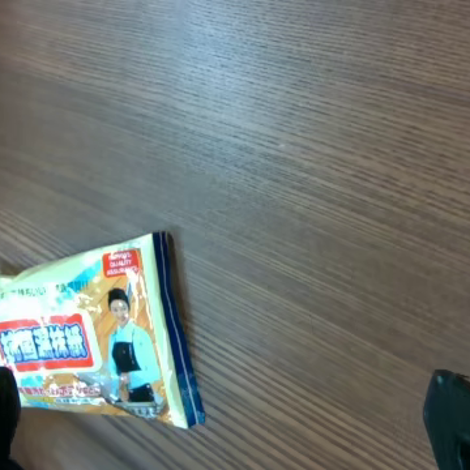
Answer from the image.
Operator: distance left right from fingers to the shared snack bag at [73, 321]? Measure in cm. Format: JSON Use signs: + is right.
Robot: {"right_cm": -10.9}
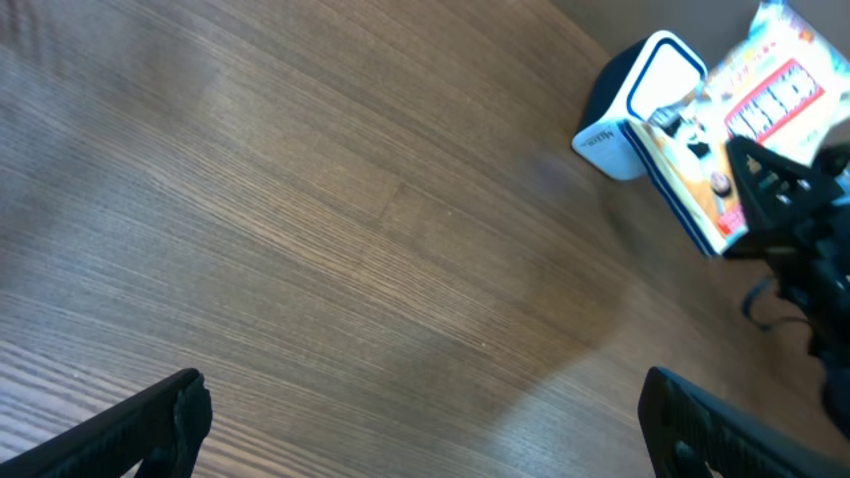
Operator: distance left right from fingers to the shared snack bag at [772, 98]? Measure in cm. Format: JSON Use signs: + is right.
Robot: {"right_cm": 28.3}
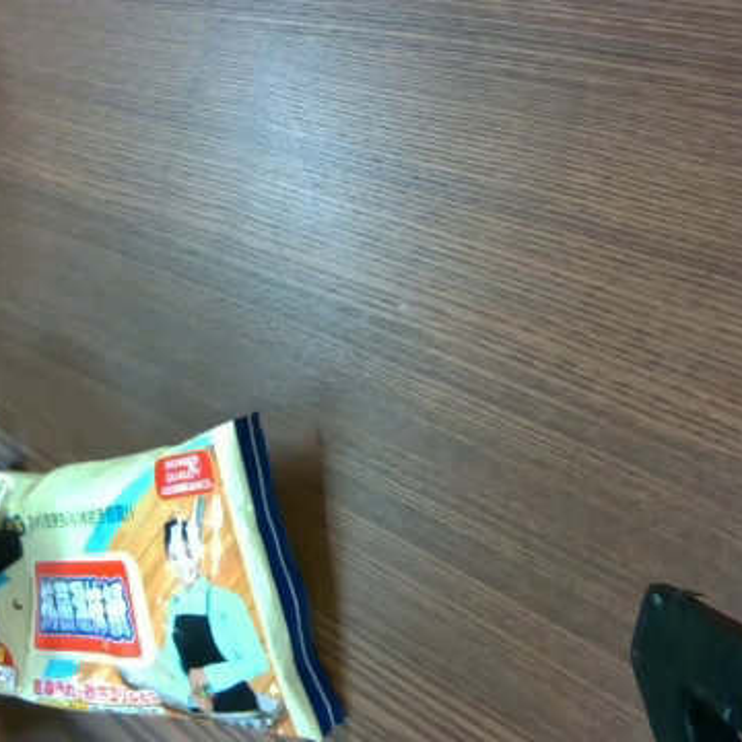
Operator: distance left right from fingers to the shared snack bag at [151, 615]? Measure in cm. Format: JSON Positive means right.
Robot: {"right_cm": -7.4}
